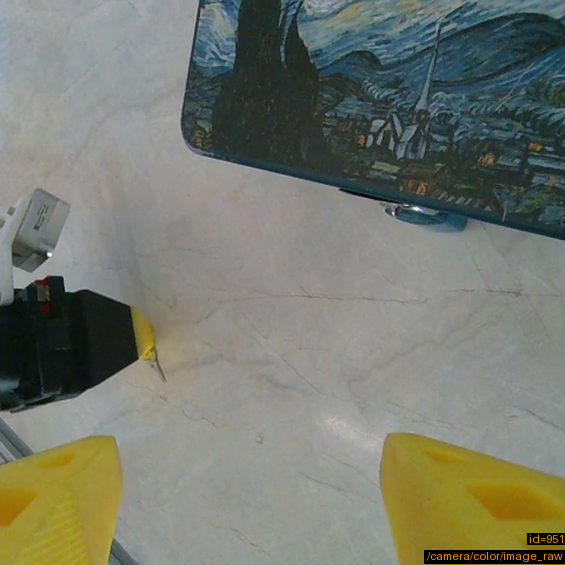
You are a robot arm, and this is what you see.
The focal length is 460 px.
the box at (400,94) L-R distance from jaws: 4 cm to the right
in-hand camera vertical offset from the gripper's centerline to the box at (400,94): 6 cm up
